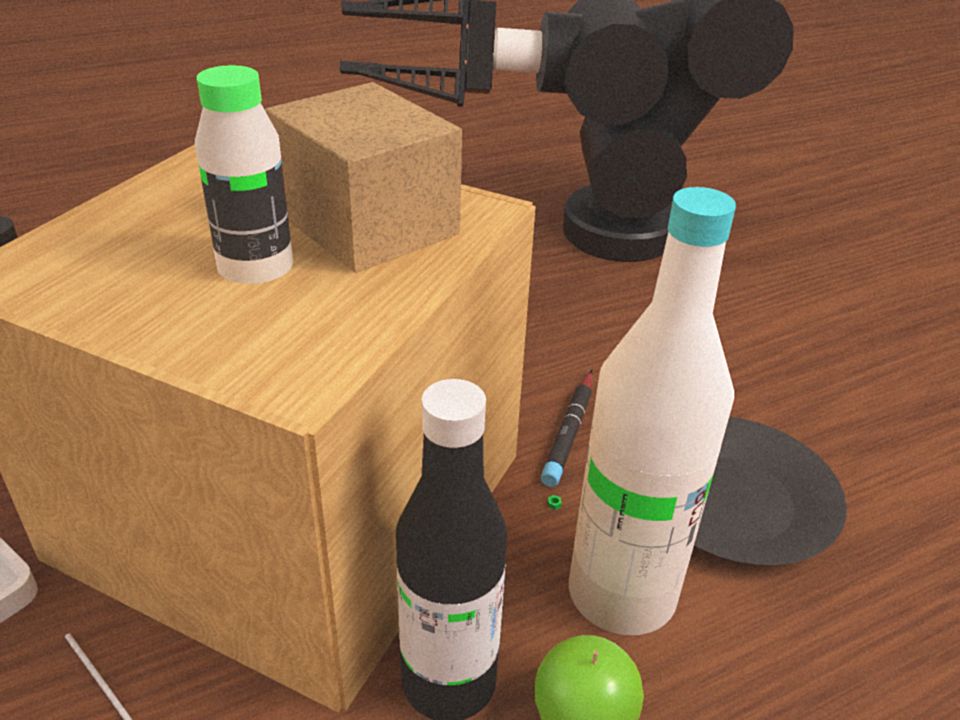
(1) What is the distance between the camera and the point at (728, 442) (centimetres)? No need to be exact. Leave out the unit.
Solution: 72
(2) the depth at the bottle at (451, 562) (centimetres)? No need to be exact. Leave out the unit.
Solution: 44
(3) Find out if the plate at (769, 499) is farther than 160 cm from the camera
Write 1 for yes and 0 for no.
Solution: 0
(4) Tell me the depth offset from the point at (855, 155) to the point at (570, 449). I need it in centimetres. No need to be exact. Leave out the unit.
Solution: -50
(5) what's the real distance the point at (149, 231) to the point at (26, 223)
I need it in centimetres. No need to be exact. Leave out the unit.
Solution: 56
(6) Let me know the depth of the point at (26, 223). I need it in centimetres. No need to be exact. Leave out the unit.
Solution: 98
